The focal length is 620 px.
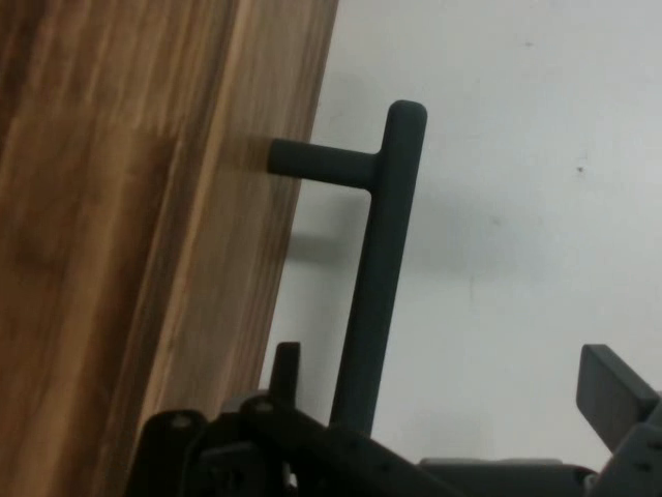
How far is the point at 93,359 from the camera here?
16.5 cm

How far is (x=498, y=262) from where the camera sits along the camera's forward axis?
29.0 cm

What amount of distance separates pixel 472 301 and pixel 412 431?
0.064 meters

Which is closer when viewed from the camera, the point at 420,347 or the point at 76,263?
the point at 76,263

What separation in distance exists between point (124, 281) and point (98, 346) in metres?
0.018

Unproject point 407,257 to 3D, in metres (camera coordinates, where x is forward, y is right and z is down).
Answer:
(0.297, 0.036, 0.005)

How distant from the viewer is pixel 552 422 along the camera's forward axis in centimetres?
27.3

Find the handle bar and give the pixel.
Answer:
[381, 259]

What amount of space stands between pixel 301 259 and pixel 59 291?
0.152 metres

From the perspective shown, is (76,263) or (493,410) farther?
(493,410)

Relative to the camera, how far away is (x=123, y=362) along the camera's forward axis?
16.2 cm

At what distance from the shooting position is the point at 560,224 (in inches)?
11.37

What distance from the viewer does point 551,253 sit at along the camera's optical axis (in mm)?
287

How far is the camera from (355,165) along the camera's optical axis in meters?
0.245

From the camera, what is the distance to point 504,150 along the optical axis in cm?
29.9

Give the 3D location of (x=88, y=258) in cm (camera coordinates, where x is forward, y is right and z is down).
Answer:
(16.9, -6.5, 0.3)

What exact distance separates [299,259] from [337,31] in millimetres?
120

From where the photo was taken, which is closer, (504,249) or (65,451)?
(65,451)
